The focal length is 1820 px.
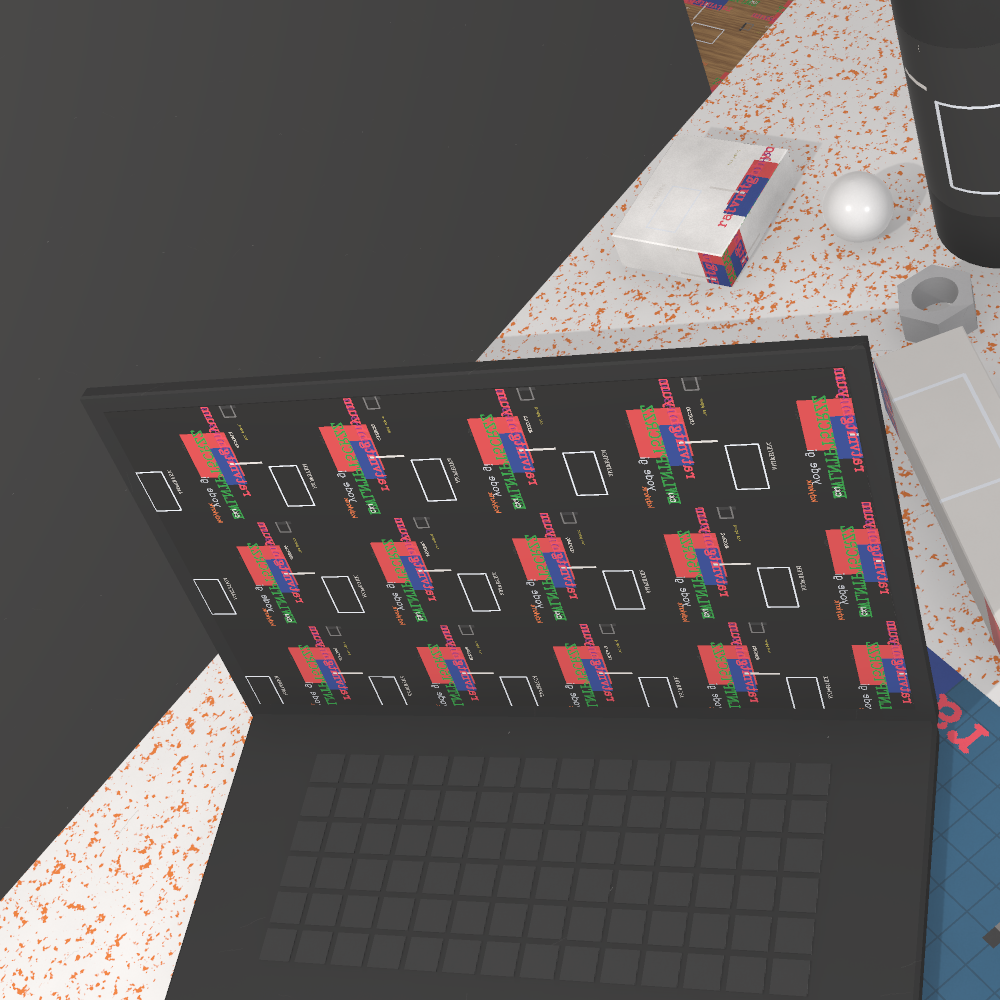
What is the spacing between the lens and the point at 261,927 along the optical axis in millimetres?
880

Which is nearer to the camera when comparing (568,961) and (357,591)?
(568,961)

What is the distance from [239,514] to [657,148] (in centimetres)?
67.2

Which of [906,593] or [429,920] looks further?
[429,920]

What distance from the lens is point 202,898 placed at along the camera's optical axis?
90.1 centimetres

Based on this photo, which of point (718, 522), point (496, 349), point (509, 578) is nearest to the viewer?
point (718, 522)

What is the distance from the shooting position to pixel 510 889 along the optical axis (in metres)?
0.85

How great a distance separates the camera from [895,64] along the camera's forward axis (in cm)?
112.4

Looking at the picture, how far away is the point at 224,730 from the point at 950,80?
502 mm

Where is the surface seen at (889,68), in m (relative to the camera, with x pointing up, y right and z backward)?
(0.266, 0.240, -1.123)

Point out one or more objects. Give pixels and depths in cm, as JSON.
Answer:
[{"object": "nut", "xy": [934, 292], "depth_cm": 99.0}, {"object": "ball", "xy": [857, 206], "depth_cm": 101.3}]

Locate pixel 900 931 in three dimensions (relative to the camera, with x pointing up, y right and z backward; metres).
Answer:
(-0.183, 0.170, -0.776)

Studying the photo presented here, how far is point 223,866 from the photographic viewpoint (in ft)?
2.98

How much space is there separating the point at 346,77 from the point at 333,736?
17.44 inches

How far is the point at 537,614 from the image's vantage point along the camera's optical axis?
2.783 feet

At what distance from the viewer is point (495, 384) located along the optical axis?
2.481 ft

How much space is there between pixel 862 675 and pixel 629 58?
66.9cm

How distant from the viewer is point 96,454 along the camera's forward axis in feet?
3.64
